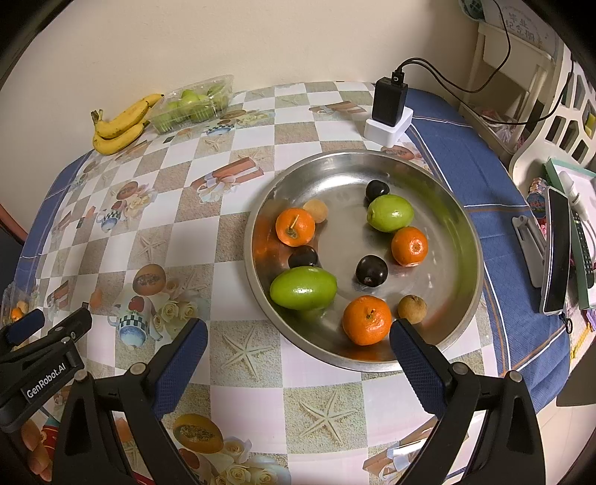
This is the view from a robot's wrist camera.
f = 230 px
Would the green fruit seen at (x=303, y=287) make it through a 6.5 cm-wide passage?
Yes
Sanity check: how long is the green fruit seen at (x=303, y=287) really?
5.3 cm
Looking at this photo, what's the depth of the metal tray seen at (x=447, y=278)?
19.5 cm
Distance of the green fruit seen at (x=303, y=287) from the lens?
17.3 cm
